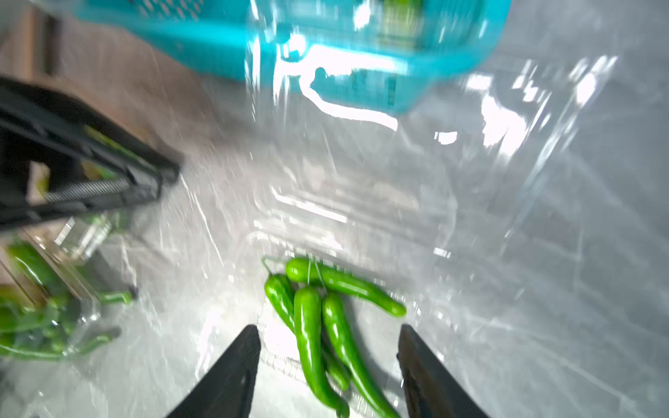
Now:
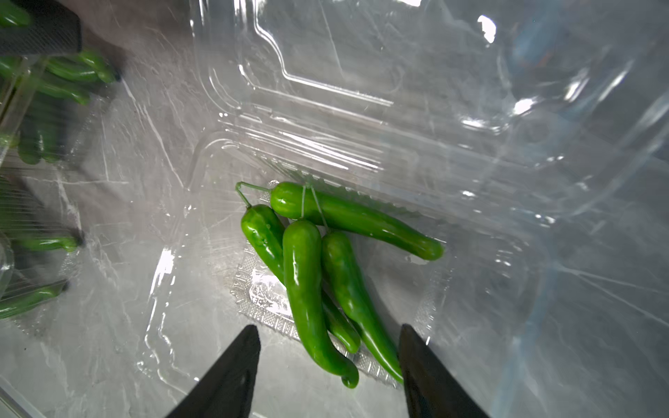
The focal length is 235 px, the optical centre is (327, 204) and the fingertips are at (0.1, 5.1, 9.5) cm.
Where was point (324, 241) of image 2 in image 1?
[323, 300]
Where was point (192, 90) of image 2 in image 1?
[230, 184]
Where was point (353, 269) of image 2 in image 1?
[344, 323]
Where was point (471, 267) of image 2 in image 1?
[431, 322]
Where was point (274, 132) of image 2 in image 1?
[291, 225]
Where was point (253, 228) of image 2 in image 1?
[273, 291]
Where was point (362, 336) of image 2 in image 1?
[352, 376]
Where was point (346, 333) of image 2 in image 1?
[339, 373]
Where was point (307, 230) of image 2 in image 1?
[311, 292]
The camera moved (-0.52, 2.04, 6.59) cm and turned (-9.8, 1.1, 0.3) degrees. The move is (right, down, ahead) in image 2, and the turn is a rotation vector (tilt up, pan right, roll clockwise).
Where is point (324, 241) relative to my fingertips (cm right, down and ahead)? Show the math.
Same point in image 1: (323, 300)
Lens distortion: small, but non-square pixels can throw off triangulation
Depth by eye: about 14.5 cm
Right of the camera: about -0.2 cm
Down from the camera: about 2.1 cm
From the fingertips = (right, down, depth) - fingertips = (-0.2, 2.1, 14.5) - (0.1, 5.1, 9.5) = (-0.3, -3.0, 5.0) cm
Is that point where the fingertips would close? no
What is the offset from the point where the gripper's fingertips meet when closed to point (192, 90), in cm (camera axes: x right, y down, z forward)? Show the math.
Same point in image 1: (230, 184)
Lens distortion: small, but non-square pixels can throw off triangulation
Depth by eye: about 18.8 cm
Right of the camera: about -10.8 cm
Down from the camera: about -8.5 cm
From the fingertips = (right, down, depth) - fingertips = (-10.8, -8.5, 18.8) - (0.1, 5.1, 9.5) = (-10.9, -13.6, 9.3) cm
Is that point where the fingertips would close? no
